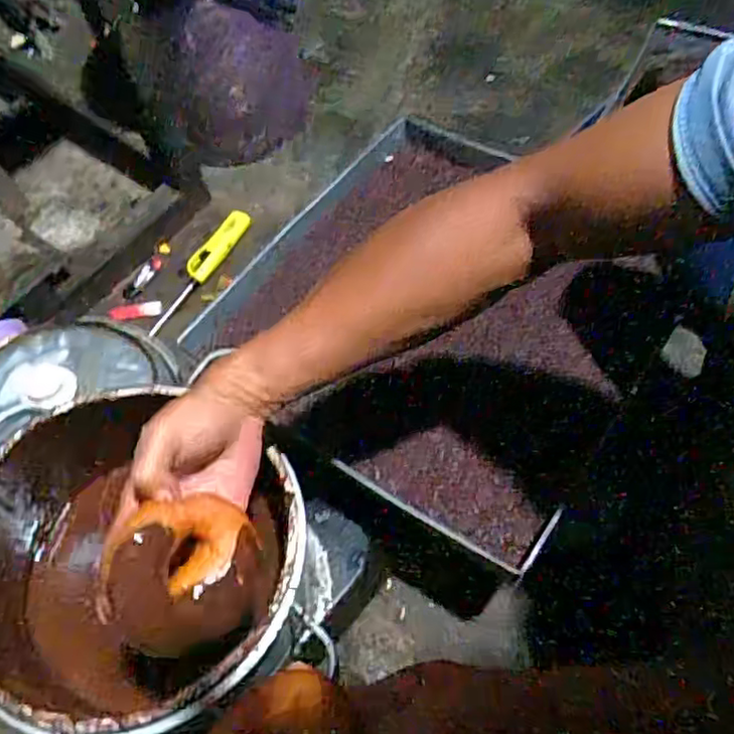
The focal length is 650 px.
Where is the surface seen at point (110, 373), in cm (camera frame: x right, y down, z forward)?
(-29.5, 0.7, 75.5)

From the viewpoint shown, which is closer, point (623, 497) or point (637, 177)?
point (637, 177)

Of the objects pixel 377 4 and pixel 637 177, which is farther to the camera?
pixel 377 4

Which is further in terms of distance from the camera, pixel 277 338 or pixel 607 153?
pixel 277 338

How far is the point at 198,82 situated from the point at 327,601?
812 mm

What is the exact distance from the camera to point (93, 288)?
39.66 inches

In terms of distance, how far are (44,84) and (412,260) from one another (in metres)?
1.138

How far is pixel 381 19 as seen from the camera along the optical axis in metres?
1.046

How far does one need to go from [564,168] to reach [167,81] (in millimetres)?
847

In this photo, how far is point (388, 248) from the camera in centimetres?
43.0

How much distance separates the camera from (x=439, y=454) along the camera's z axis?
0.679m

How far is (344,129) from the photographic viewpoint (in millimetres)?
1184

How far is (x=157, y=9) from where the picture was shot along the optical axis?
0.929 meters

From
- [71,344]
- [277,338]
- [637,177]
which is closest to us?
[637,177]

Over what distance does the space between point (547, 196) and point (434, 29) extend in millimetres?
832

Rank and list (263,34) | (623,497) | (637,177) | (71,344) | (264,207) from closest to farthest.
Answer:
(637,177) < (623,497) < (71,344) < (263,34) < (264,207)

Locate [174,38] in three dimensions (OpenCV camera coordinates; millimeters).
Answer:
(-283, -483, 974)

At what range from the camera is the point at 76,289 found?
0.988 metres

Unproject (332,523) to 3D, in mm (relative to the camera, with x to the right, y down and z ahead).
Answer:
(-38, 175, 728)

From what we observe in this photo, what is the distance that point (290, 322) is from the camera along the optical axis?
1.471 ft

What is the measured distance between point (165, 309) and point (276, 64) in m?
0.429

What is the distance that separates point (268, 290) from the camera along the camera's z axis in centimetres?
78.3

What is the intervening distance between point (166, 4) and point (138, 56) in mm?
102
